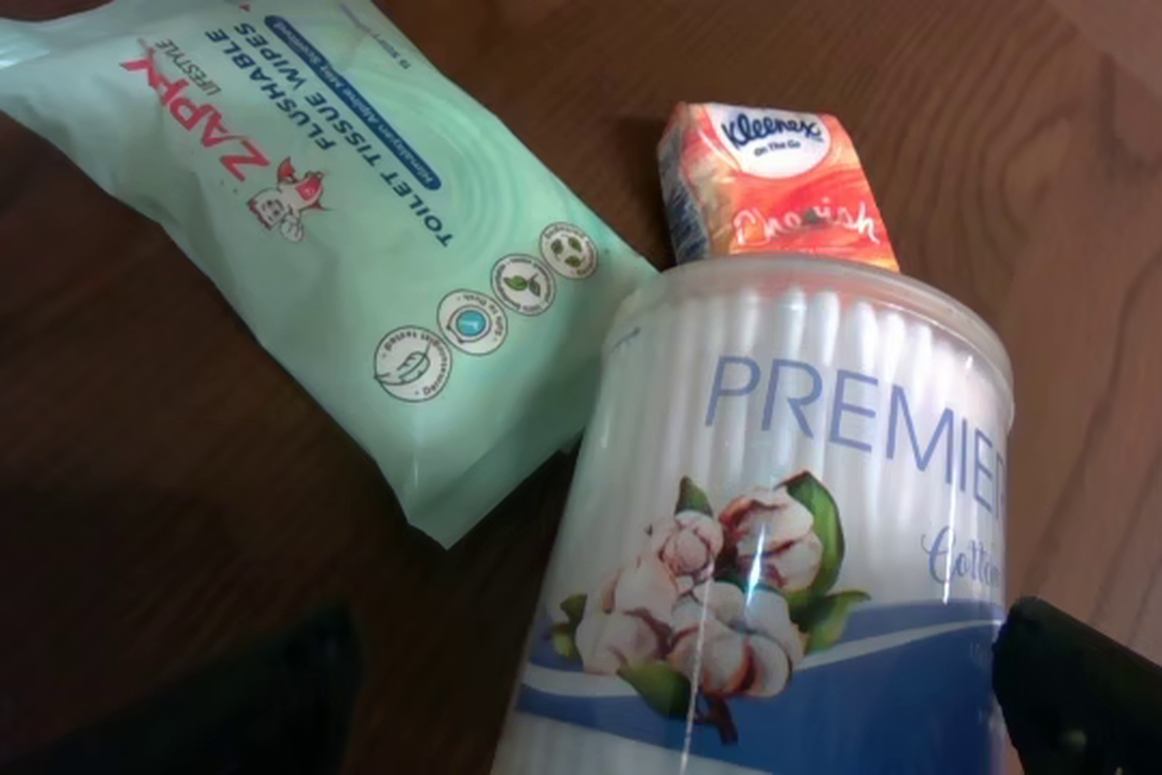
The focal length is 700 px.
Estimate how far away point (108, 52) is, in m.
0.13
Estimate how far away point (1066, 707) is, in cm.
7.9
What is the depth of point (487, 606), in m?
0.14
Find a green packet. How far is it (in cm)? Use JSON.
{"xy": [418, 270], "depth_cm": 13.7}
